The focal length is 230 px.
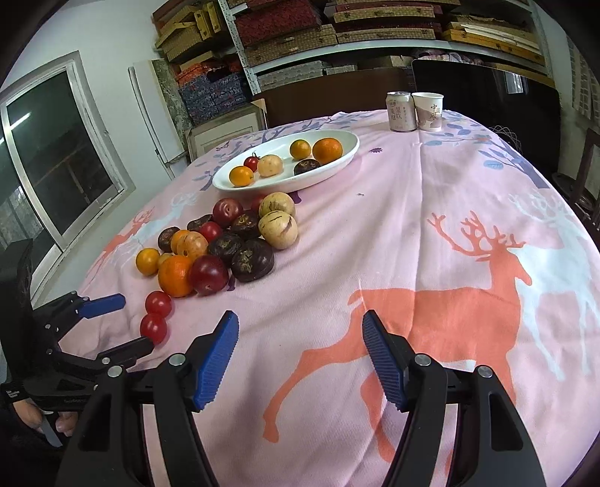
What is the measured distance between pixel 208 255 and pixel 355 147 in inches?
9.69

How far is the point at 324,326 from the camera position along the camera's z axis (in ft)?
0.503

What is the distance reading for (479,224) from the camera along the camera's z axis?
0.182m

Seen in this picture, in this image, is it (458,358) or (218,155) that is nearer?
(458,358)

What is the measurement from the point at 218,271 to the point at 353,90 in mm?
1232

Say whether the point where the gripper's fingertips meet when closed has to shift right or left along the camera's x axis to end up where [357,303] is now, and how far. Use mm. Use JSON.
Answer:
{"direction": "right", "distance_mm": 39}

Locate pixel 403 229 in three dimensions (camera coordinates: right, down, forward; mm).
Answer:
(98, -25, 206)

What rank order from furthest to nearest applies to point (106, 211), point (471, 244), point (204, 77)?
point (204, 77), point (106, 211), point (471, 244)

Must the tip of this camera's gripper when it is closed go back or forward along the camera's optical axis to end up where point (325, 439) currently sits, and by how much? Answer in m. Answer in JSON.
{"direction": "back", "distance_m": 0.032}

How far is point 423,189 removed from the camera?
246 millimetres

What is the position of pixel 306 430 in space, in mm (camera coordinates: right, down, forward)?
(3, 100, 104)

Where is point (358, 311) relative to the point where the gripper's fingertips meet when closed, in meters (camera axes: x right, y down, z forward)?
(0.038, 0.003, 0.025)

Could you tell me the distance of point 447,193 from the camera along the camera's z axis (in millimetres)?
223

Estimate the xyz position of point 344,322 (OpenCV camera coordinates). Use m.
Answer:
(0.029, 0.046, 0.152)

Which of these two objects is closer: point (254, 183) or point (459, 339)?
point (459, 339)

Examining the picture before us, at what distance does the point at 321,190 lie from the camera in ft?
0.999

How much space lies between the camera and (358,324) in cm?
14.8

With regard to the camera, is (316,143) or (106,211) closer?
(316,143)

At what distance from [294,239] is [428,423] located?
20.0 cm

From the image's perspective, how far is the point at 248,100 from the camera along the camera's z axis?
123.1 centimetres

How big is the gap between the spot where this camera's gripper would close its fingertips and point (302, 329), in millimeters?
31

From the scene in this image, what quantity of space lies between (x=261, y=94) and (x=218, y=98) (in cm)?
38.2

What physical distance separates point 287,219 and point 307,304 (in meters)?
0.089

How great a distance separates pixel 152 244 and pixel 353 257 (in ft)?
1.089

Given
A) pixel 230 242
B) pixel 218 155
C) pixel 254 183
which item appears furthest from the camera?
pixel 218 155

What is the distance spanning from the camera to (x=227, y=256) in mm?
229

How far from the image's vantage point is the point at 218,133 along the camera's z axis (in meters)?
1.292
